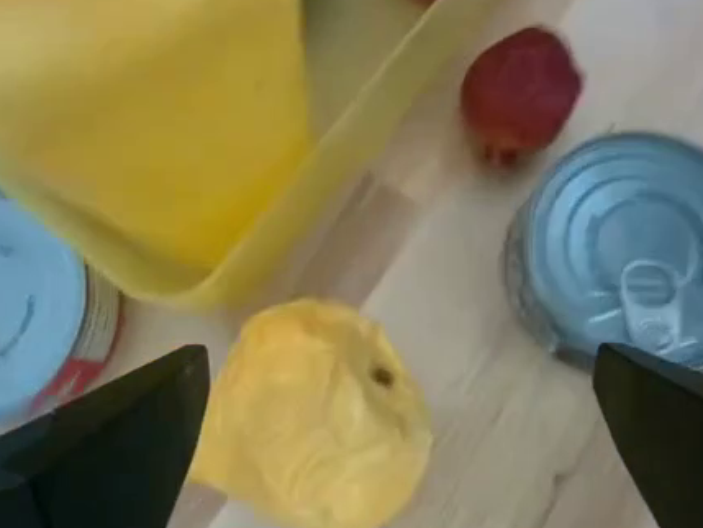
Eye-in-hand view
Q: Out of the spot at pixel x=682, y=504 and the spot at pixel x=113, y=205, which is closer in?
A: The spot at pixel x=682, y=504
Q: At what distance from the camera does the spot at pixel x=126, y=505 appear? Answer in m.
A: 0.076 m
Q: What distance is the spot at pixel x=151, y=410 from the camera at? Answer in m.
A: 0.082 m
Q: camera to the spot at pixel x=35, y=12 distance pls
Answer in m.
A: 0.082 m
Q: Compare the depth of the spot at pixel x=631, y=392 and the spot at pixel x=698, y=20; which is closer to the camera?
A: The spot at pixel x=631, y=392
